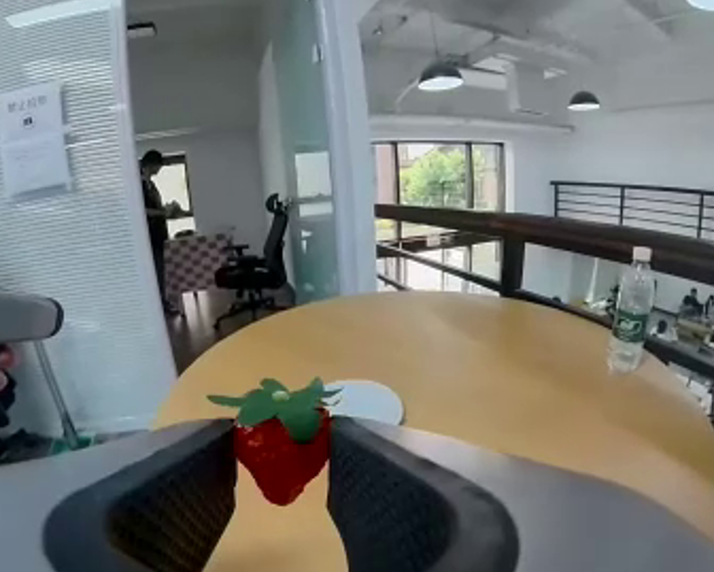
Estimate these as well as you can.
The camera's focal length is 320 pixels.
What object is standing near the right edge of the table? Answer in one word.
Bottle

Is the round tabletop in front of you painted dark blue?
No, the tabletop is a light wood colour.

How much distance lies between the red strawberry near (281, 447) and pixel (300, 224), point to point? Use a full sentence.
The distance separating the red strawberry near (281, 447) and pixel (300, 224) is roughly 204.5cm.

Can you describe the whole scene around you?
I'm looking across a light-coloured table in a bright indoor space, with a piece of fruit held between the gripper's jaws. On the left, an open doorway leads to a room where a person is standing near an office chair. On the right, a railing overlooks a lower area, with windows and hanging lamps beyond.

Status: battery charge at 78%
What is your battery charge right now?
It's at 78%.

